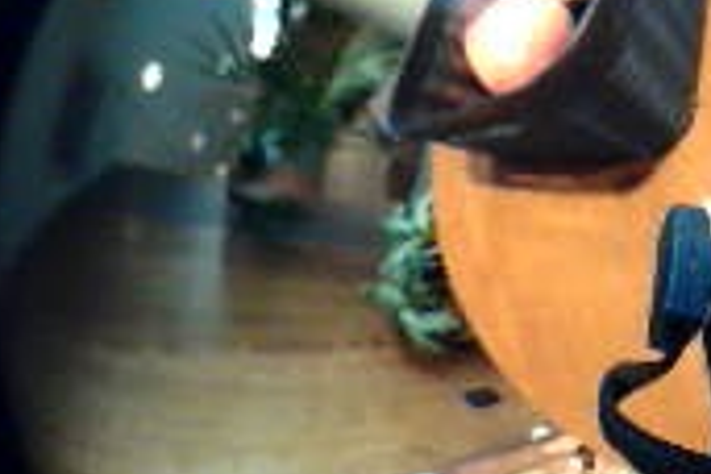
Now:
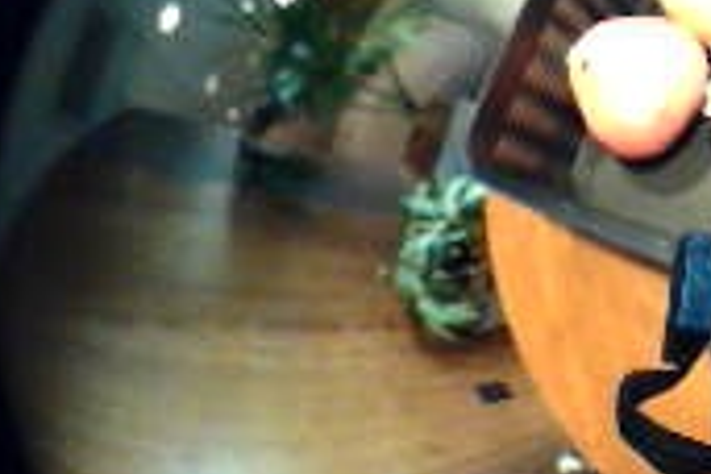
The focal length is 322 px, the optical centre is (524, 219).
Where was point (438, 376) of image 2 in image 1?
[426, 385]
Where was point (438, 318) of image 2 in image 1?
[421, 327]
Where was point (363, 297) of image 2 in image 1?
[352, 319]
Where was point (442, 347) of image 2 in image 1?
[430, 359]
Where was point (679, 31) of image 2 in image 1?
out of view
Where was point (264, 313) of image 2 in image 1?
[256, 338]
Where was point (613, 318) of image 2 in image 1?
[525, 243]
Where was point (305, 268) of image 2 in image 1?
[296, 298]
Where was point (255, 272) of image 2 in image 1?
[248, 302]
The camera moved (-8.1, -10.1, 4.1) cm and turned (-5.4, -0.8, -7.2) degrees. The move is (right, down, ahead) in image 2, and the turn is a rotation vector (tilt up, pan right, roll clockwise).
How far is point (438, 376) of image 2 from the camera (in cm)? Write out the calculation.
Same point in image 1: (426, 385)
Lens distortion: too large to triangulate
Estimated depth ≈ 94.2 cm
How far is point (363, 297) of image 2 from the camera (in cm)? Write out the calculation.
Same point in image 1: (352, 319)
Lens distortion: too large to triangulate
Estimated depth ≈ 118.0 cm
